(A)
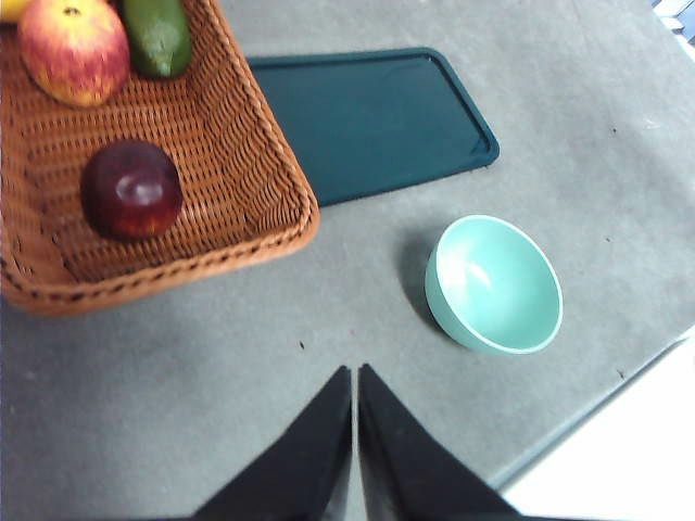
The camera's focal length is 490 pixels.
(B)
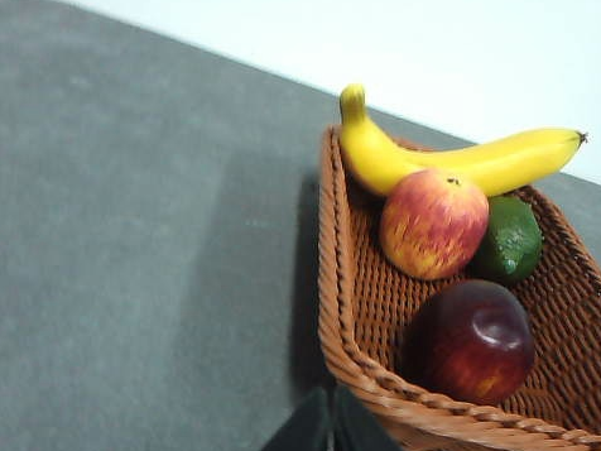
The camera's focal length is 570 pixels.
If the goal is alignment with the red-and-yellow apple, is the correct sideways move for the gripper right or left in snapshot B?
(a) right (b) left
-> (a)
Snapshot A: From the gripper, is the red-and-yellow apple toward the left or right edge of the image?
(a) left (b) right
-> (a)
